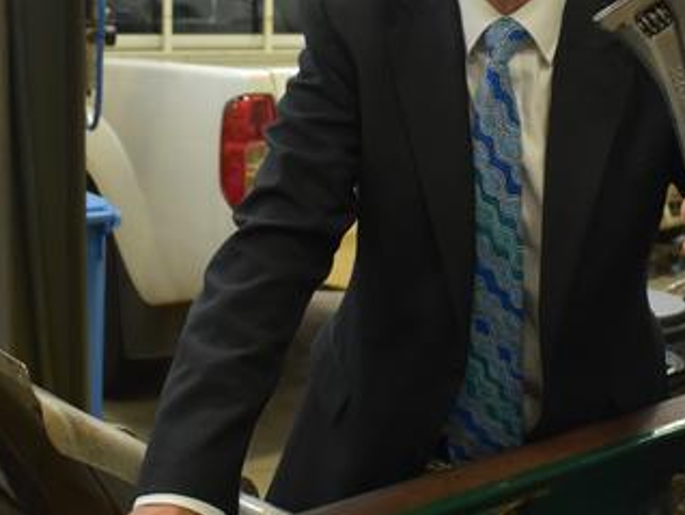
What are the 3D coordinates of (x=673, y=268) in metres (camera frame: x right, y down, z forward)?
(1.60, 0.05, 5.73)

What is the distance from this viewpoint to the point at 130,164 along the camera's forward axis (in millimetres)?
4313

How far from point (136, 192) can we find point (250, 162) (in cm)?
56

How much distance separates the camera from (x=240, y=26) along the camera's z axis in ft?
18.0

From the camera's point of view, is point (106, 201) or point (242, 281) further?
point (106, 201)

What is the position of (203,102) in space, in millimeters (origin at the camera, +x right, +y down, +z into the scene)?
(-465, -520, 3976)

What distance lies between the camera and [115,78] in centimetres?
431

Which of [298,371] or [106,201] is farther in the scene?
[298,371]

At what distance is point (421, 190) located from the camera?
5.40 feet

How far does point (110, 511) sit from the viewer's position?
69.5 inches

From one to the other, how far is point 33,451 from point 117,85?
2.73m

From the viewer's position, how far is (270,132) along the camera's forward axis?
170 centimetres

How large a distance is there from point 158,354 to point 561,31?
3083 millimetres

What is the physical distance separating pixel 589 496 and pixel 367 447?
371mm

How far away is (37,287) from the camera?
9.39 ft

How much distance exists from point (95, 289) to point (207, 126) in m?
0.67

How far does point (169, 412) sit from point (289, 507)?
64cm

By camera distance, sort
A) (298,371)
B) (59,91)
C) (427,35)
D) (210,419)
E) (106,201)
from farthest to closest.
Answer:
(298,371)
(106,201)
(59,91)
(427,35)
(210,419)

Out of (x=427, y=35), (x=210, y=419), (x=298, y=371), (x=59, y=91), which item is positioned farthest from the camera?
(x=298, y=371)

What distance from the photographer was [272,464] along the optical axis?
164 inches

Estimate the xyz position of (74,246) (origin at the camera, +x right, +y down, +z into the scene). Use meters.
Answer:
(-0.64, -0.03, 2.88)

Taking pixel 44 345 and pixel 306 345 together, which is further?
pixel 306 345

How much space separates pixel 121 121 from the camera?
14.2 ft
